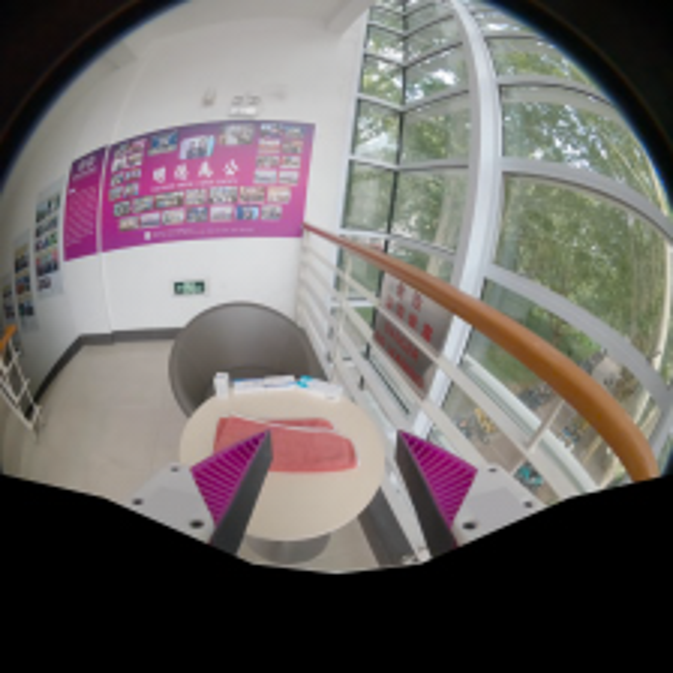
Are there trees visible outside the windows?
Yes, plenty of them.

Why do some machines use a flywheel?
A flywheel stores rotational energy and smooths out changes in speed.

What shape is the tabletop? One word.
Round

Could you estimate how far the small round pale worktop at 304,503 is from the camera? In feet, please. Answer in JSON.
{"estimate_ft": 1.7}

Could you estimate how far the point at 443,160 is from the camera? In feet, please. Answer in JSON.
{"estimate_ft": 5.7}

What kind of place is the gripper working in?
It's an indoor landing or corridor corner next to tall windows and a railing.

